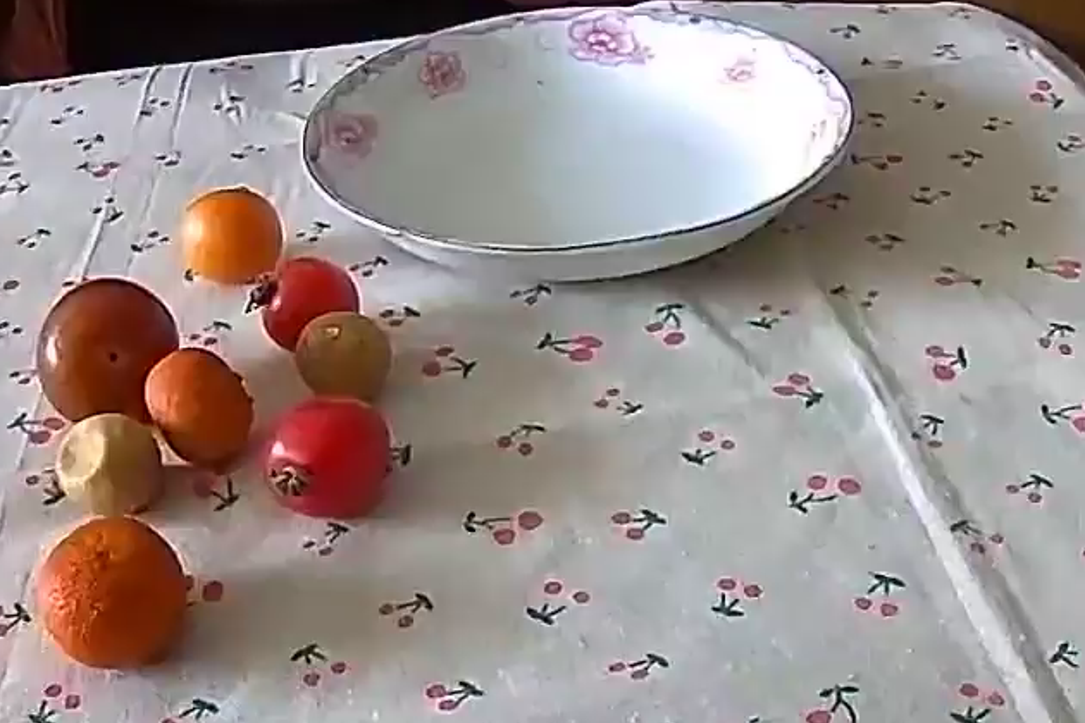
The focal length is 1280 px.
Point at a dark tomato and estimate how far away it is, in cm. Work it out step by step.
Location: (331, 444)
Edge pixels: (267, 457), (390, 457)
Apparent size = 390 − 267 = 123 px
True size ≈ 3.0 cm
Distance = focal length × true size ÷ apparent size = 1280 × 3.0 ÷ 123 = 31.2 cm
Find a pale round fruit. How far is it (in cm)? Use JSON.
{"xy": [111, 460], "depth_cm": 30.0}
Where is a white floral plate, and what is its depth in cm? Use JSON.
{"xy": [589, 142], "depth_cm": 44.7}
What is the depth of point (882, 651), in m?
0.28
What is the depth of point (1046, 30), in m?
0.54
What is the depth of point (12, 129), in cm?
46.8
